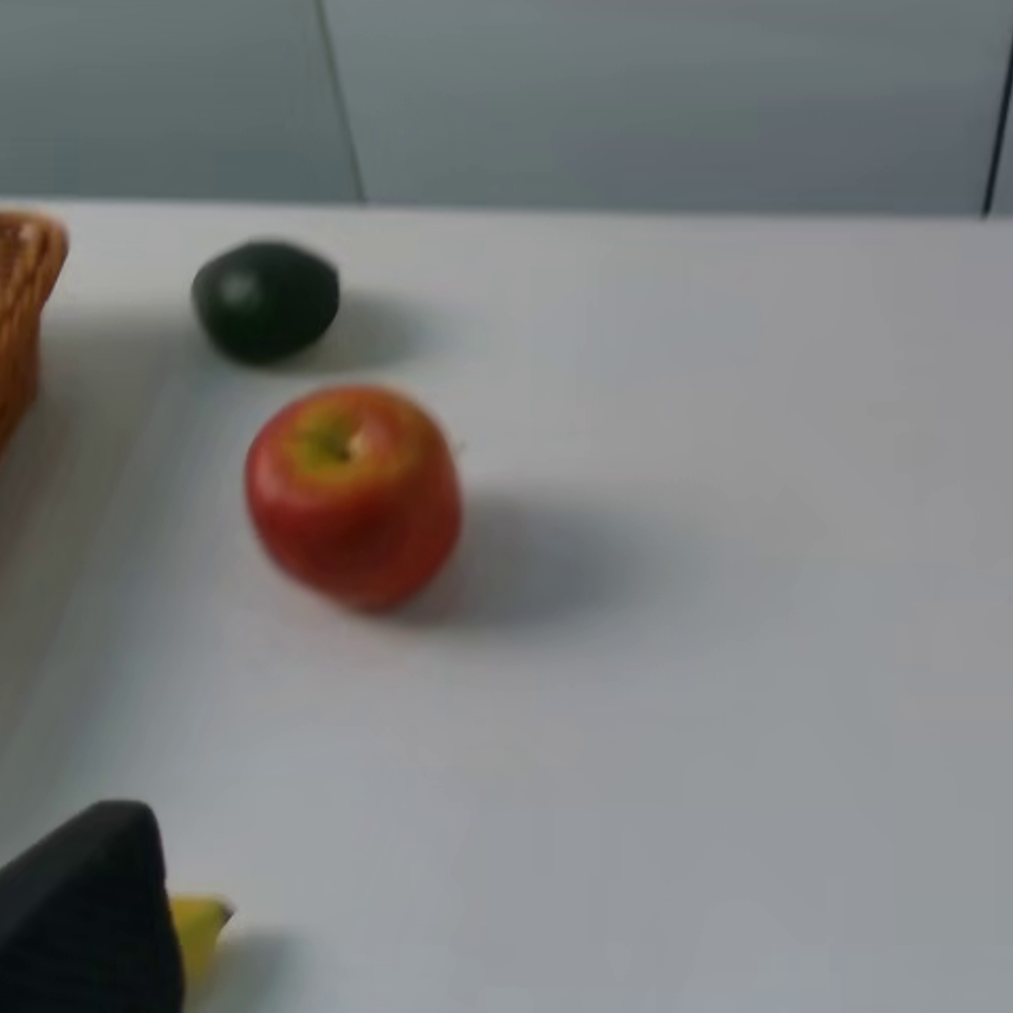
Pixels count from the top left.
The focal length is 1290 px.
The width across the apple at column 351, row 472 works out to 0.072 m.
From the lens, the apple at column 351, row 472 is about 0.454 m away.
